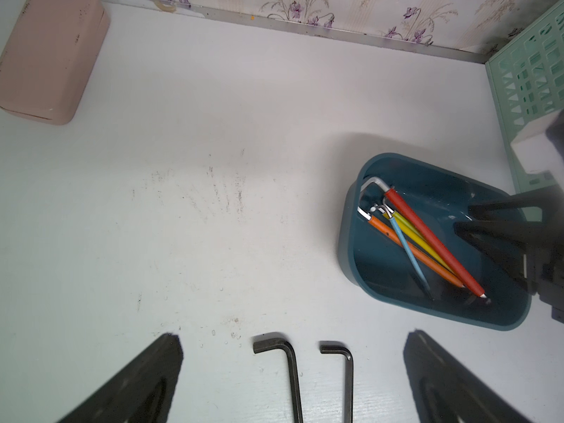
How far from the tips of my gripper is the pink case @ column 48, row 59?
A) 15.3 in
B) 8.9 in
A) 15.3 in
